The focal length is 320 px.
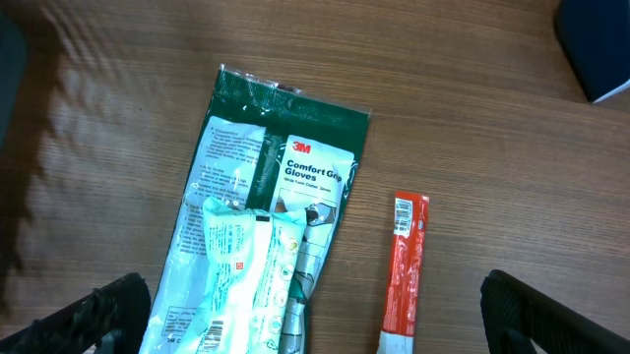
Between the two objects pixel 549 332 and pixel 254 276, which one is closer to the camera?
pixel 549 332

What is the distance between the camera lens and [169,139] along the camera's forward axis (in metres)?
0.28

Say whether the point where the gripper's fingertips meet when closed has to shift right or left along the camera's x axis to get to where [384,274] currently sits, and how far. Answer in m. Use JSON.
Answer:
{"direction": "right", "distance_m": 0.062}

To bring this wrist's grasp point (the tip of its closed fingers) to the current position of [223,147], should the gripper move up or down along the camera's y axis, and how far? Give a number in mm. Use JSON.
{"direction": "up", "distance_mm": 60}

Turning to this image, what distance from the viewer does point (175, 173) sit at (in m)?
0.27

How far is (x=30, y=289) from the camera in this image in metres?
0.25

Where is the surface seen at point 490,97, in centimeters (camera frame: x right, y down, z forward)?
(17.5, -8.0, 31.8)

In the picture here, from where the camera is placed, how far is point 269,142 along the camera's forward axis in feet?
0.89

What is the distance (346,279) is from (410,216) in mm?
80

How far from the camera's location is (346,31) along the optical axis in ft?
1.01

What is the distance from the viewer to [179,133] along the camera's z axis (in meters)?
0.28

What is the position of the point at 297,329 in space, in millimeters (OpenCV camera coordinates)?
(-14, 119, 250)

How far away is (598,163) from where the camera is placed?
1.061 feet

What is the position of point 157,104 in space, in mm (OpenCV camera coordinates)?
(-139, -64, 278)

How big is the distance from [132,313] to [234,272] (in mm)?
152

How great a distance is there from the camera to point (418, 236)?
0.929 feet

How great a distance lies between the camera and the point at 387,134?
30.0 cm

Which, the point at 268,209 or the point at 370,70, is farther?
the point at 370,70

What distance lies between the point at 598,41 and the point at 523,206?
17.5cm

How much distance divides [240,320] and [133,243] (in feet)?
0.37

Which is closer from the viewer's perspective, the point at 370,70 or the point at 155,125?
the point at 155,125

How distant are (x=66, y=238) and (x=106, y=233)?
3.1 cm

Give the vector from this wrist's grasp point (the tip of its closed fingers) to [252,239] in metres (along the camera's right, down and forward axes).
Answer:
(-0.046, 0.012, 0.141)

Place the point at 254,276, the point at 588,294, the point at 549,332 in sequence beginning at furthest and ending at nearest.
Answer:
the point at 588,294, the point at 254,276, the point at 549,332

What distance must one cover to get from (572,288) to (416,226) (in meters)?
0.17

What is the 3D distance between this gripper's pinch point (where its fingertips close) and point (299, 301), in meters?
0.17

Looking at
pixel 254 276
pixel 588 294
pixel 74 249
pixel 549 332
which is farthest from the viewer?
pixel 588 294
